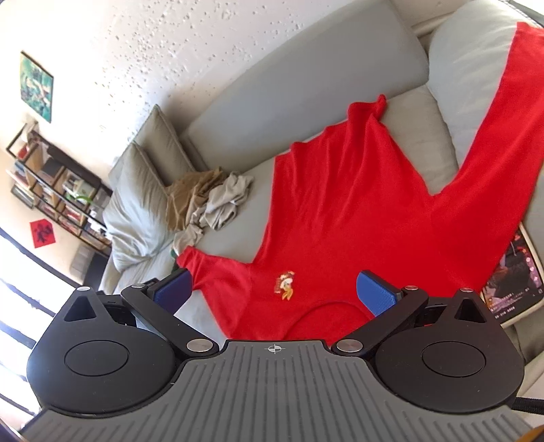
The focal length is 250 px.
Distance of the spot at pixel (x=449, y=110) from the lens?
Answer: about 34.8 centimeters
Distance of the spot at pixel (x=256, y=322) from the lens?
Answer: about 38.9 centimeters
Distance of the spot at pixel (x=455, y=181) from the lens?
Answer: about 27.6 centimeters
